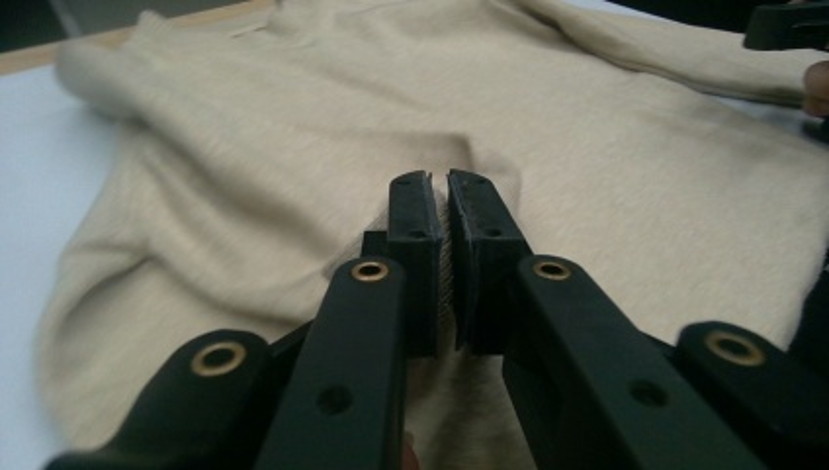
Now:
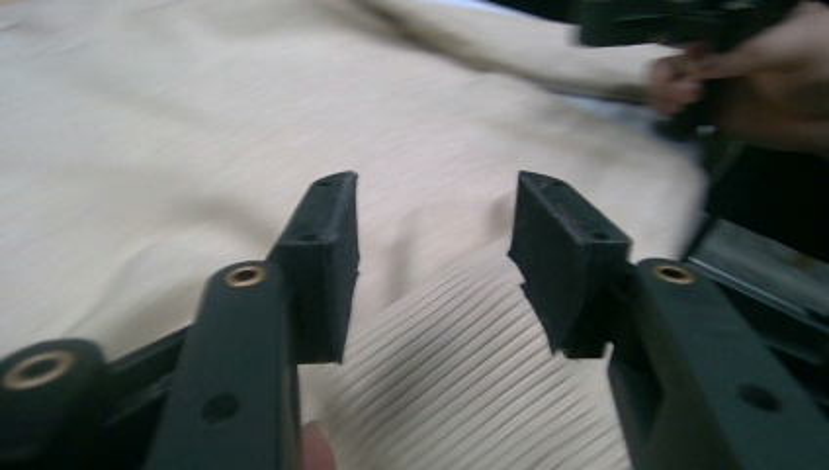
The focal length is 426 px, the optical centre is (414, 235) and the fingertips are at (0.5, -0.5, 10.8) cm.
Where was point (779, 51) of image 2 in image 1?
out of view
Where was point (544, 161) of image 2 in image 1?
[694, 152]
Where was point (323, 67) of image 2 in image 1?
[494, 63]
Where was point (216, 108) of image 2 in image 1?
[418, 92]
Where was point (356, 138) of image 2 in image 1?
[532, 122]
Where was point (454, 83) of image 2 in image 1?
[609, 81]
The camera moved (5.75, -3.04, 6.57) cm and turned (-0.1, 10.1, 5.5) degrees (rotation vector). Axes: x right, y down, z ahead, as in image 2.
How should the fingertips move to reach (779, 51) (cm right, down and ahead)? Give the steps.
In image 1: out of view, so can't triangulate
Estimated depth ≈ 24.2 cm
Right of the camera ≈ 20.9 cm
Down from the camera ≈ -10.5 cm
Offset = (right, down, depth) - fingertips = (20.9, -10.5, 24.2) - (0.5, -0.5, 10.8) = (20.4, -10.0, 13.4) cm
Between the fingers? no
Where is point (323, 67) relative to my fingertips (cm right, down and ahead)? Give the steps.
In image 1: (494, 63)
Lens distortion: small
Without the rotation = (494, 63) rotated by (0.1, -10.1, -5.5) degrees = (402, 61)
Shift in x = 402 - 323 = 79 px
Pixels from centre = 402 - 414 = -12 px
Depth = (focal length * move right - pixels from centre * move ahead) / shift = (426 * 5.75 - (-12) * 6.57) / 79 = (2449.5 - (-78.84)) / 79 = 2528.34 / 79 = 32.0 cm
Right of the camera = (x - centre x) * depth / focal length = (323 - 414) * 32.0 / 426 = -6.8 cm
Down from the camera = (y - centre y) * depth / focal length = (67 - 235) * 32.0 / 426 = -12.6 cm
Offset = (right, down, depth) - fingertips = (-6.8, -12.6, 32.0) - (0.5, -0.5, 10.8) = (-7.3, -12.1, 21.2) cm
Between the fingers? no
